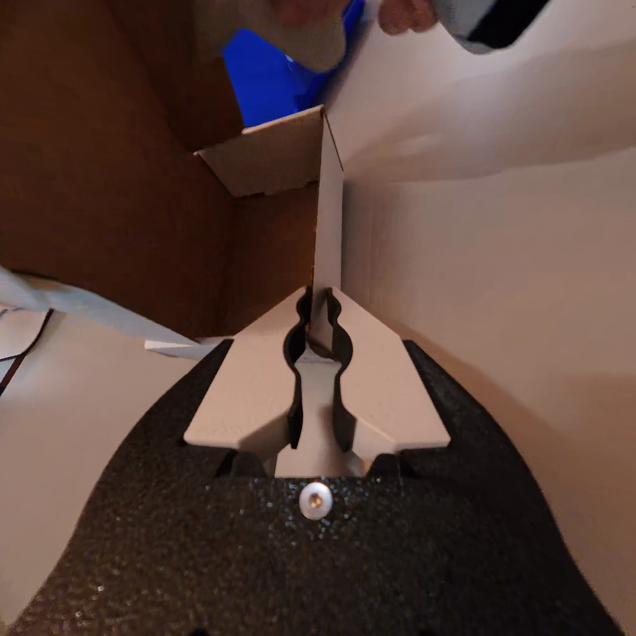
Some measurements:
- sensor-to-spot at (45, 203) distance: 9.7 cm.
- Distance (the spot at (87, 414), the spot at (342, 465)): 24.1 cm.
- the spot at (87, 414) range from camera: 24.1 cm.
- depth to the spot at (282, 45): 12.8 cm.
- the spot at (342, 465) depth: 14.5 cm.
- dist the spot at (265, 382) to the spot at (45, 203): 10.5 cm.
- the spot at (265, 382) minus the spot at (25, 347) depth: -24.4 cm.
